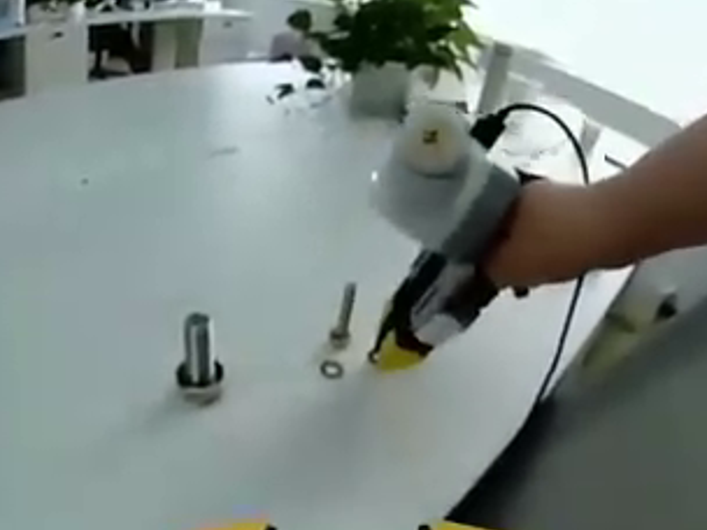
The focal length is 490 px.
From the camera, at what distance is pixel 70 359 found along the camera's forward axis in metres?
0.340

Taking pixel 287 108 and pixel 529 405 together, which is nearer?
pixel 529 405

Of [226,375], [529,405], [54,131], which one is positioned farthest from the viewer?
[54,131]

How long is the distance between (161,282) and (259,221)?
6.31 inches

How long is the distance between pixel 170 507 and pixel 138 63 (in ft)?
14.859

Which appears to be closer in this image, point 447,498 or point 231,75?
point 447,498

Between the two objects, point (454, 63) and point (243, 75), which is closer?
point (454, 63)

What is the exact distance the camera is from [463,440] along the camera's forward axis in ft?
1.136

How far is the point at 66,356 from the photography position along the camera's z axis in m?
0.340

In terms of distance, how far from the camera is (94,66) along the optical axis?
3.986 m

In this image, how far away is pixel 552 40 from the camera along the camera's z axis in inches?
94.40

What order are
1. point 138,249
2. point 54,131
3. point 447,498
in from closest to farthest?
point 447,498, point 138,249, point 54,131

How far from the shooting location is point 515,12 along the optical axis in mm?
2467

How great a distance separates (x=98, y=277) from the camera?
43.1cm

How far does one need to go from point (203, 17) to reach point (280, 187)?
3139 millimetres

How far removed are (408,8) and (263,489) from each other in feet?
3.225

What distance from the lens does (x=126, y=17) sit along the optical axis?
2.887m

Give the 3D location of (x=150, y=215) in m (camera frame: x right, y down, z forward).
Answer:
(-0.239, -0.062, 0.546)

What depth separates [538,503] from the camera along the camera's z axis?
295 millimetres

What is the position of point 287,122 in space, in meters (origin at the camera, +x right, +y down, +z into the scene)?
(-0.127, -0.280, 0.928)

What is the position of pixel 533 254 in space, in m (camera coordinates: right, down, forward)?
(0.104, -0.007, 0.271)

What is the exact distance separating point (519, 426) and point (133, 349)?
1.043ft

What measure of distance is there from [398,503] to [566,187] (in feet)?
0.728
